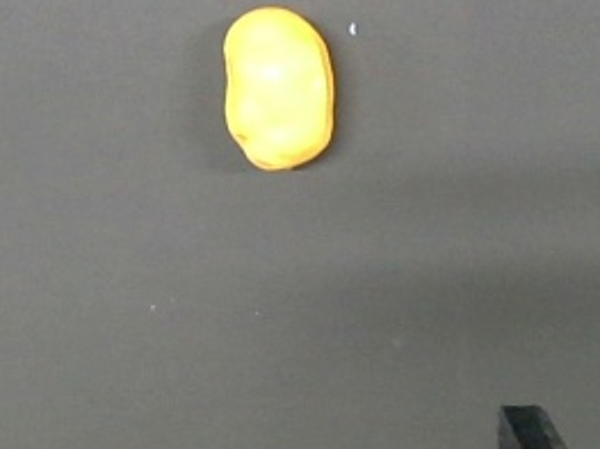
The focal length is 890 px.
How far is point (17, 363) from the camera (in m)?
0.582
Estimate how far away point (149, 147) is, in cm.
55.4
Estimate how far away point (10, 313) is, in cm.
57.5
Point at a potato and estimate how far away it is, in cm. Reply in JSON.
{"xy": [281, 90], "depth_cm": 49.6}
